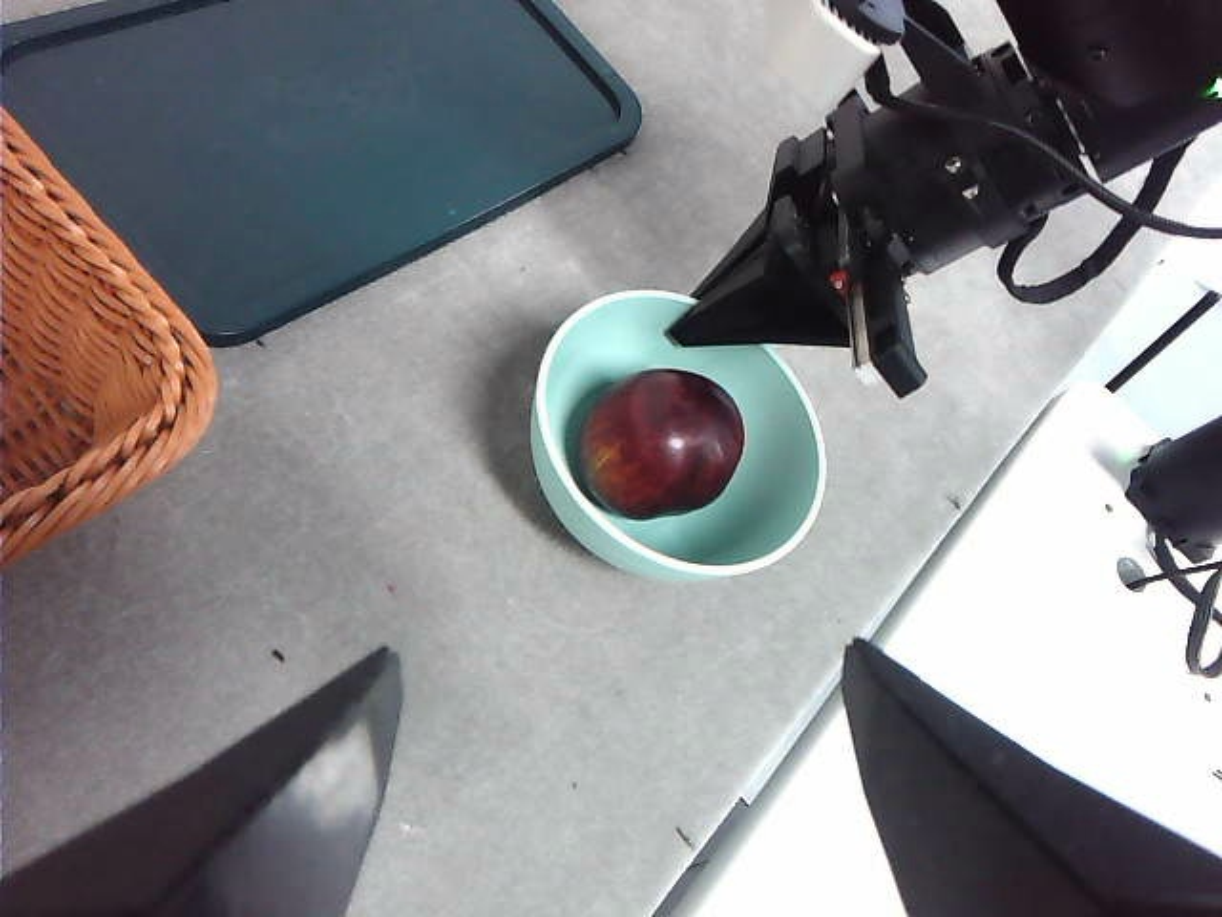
Is the width of the plum above 3 inches?
No
closer one? the dark green tray / the wicker basket
The wicker basket
Guess how far the plum is from the lens. A rough figure will do.
13 inches
